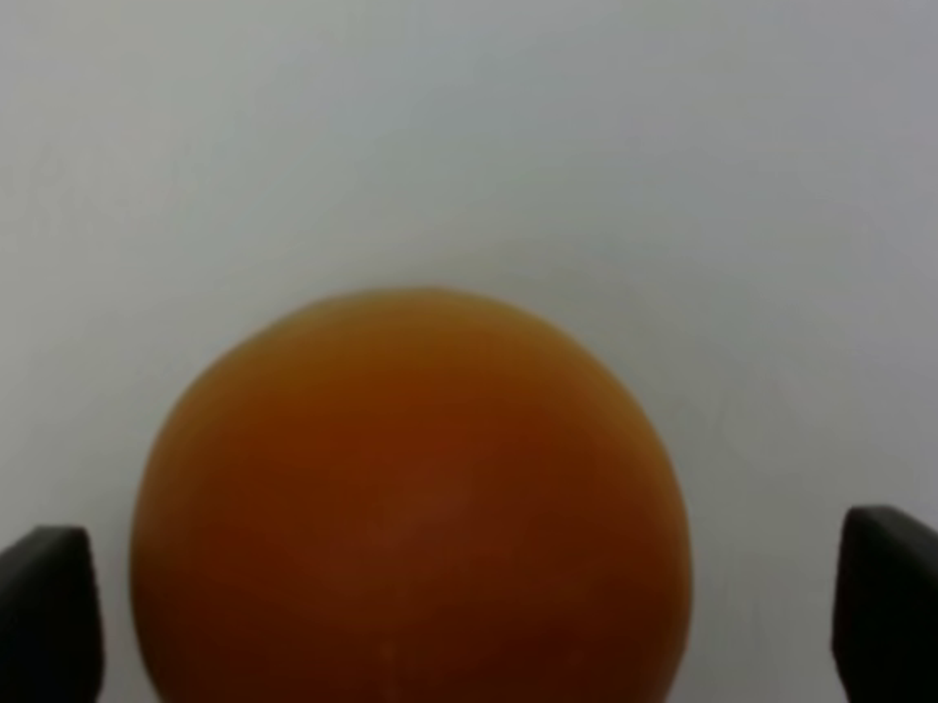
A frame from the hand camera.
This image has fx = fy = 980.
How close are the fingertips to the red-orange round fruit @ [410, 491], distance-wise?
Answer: about 1.8 centimetres
